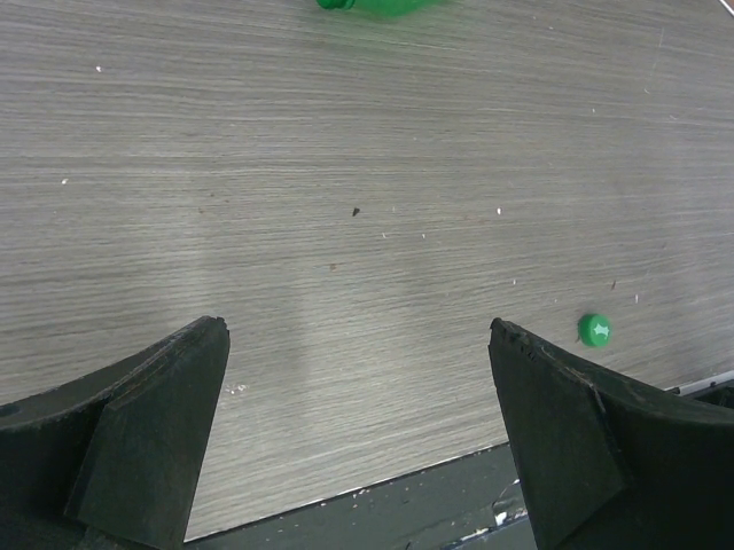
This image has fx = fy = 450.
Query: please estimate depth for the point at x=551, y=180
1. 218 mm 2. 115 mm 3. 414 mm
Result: 3
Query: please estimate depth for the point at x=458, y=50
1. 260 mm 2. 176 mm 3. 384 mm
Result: 3
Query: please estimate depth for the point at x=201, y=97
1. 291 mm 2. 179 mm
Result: 1
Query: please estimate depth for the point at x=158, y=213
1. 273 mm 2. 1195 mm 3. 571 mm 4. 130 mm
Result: 1
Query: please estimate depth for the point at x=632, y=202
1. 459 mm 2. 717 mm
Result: 1
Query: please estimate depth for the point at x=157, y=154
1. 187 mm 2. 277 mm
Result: 2
